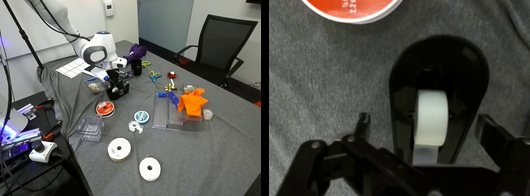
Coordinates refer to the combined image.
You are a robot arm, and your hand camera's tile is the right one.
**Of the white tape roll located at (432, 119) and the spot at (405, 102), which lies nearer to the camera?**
the white tape roll located at (432, 119)

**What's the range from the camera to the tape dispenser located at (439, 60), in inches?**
6.7 inches

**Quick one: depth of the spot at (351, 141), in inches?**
4.4 inches

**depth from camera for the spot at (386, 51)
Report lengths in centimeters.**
18.8 centimeters

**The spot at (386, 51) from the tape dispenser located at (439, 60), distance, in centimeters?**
5.1 centimeters

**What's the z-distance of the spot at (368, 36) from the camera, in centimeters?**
18.4 centimeters

